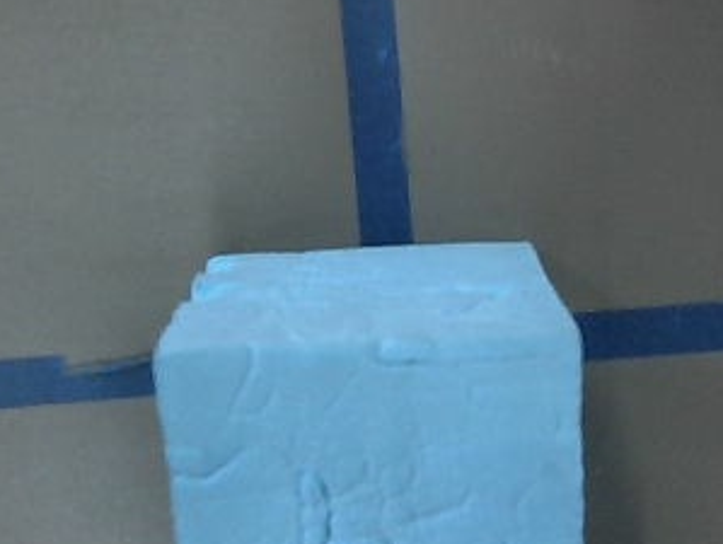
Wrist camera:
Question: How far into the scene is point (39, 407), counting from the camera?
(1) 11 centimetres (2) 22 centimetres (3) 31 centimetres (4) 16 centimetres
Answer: (2)

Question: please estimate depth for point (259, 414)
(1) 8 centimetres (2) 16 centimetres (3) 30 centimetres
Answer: (2)

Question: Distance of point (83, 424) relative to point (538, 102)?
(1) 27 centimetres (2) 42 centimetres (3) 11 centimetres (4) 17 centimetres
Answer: (3)

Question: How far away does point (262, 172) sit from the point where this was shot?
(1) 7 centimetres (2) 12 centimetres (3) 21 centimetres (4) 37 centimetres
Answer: (3)

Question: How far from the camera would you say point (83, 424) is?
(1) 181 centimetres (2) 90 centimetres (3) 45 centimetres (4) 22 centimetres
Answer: (4)

